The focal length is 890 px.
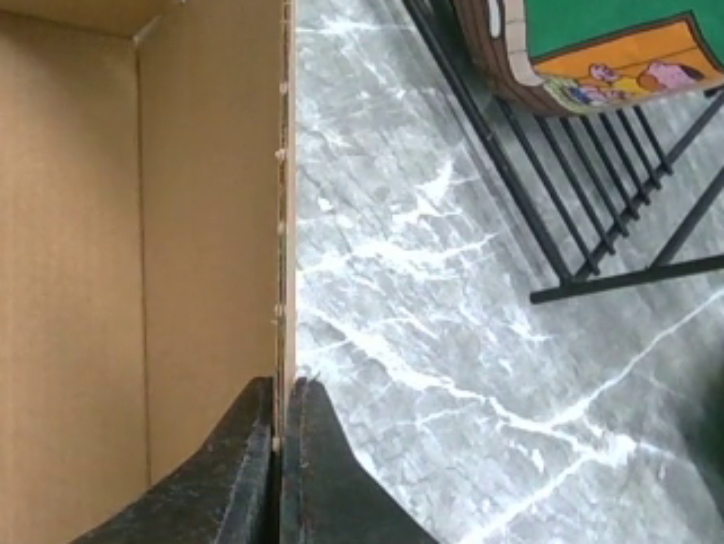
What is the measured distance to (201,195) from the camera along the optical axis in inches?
8.35

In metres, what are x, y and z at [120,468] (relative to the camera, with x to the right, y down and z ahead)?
(-0.064, 0.052, 0.231)

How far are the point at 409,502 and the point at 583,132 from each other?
18.4 centimetres

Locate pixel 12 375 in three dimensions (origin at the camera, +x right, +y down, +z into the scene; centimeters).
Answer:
(-8.7, 2.6, 21.6)

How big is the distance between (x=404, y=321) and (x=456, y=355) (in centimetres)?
2.7

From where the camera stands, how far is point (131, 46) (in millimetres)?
254

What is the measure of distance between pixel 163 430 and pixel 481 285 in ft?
0.486

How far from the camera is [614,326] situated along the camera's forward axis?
388 millimetres

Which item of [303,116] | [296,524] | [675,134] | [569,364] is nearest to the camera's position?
[296,524]

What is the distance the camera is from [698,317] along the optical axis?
433 mm

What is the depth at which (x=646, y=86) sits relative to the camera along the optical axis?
12.15 inches

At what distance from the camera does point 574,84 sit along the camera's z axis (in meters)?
0.314

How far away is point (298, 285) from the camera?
0.280m

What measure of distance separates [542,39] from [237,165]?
0.150 meters

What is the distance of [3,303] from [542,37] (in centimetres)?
19.3

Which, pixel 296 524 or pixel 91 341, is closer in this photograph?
pixel 296 524

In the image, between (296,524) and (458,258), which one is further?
(458,258)

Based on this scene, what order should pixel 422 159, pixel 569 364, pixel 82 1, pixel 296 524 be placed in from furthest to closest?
1. pixel 569 364
2. pixel 422 159
3. pixel 82 1
4. pixel 296 524

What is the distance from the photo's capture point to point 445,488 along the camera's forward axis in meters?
0.307

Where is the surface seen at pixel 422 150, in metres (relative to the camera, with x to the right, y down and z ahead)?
(0.022, -0.044, 0.327)

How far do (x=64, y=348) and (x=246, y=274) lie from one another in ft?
0.222

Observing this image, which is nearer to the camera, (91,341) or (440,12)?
(91,341)

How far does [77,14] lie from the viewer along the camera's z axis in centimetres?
23.7
